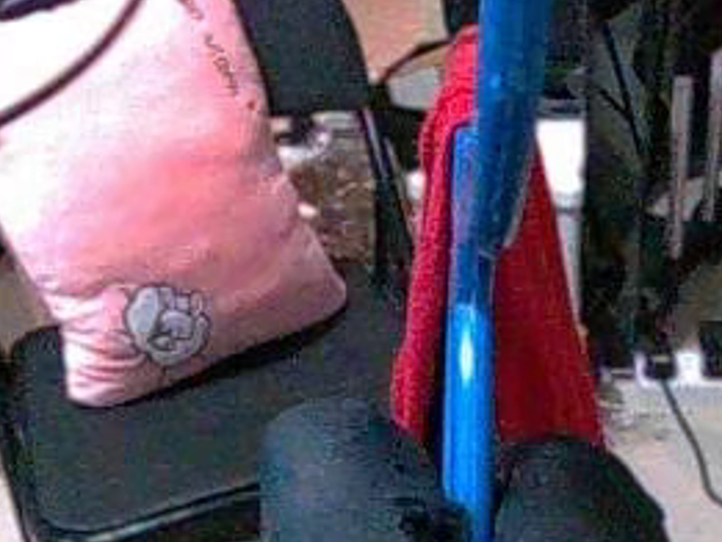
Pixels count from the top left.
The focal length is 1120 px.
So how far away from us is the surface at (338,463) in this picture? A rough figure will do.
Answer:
8cm.
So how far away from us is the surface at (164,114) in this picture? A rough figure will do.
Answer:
95cm.
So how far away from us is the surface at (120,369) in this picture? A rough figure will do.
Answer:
95cm.
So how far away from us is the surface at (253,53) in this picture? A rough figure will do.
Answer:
98cm.
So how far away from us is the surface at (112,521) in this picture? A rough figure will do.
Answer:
83cm.
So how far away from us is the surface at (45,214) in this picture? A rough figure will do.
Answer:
94cm.
